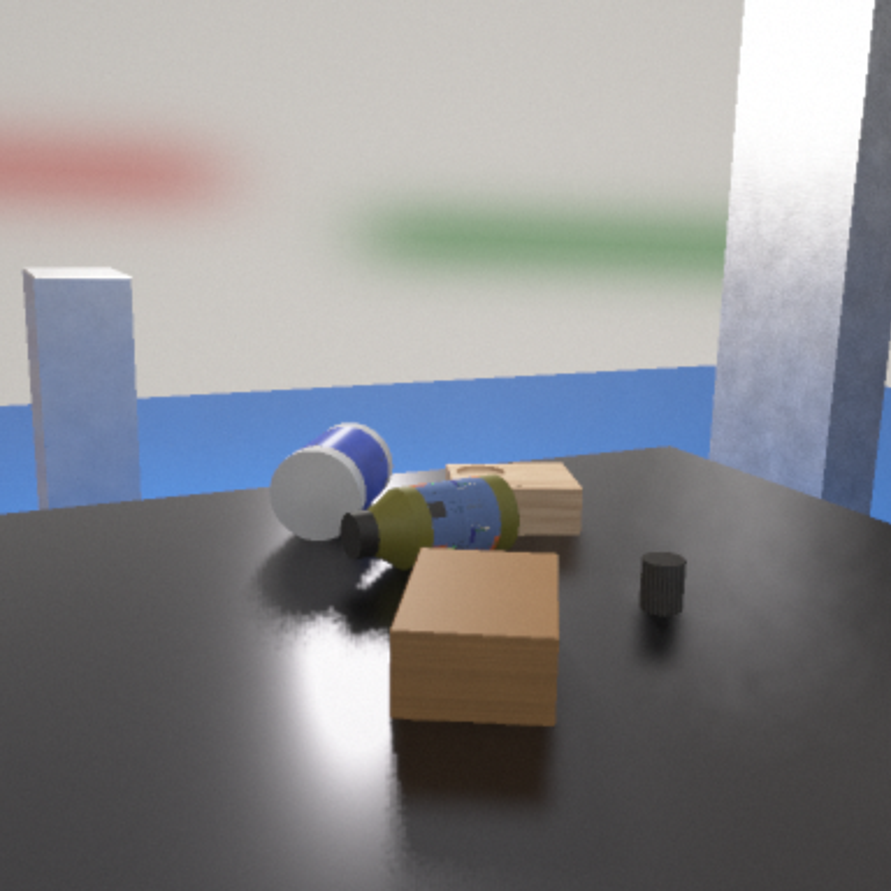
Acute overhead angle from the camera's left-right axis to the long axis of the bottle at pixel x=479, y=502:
30 deg
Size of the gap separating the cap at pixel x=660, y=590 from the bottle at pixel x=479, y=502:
10 centimeters
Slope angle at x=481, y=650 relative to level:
90 deg
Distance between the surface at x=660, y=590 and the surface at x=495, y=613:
15 centimeters
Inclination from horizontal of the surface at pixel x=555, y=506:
90 deg
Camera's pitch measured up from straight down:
77 deg
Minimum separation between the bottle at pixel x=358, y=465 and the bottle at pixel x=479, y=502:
3 centimeters
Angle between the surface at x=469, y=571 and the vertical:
90 deg
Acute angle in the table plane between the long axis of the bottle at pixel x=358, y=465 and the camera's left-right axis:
79 deg
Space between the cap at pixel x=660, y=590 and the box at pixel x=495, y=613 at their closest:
6 centimeters
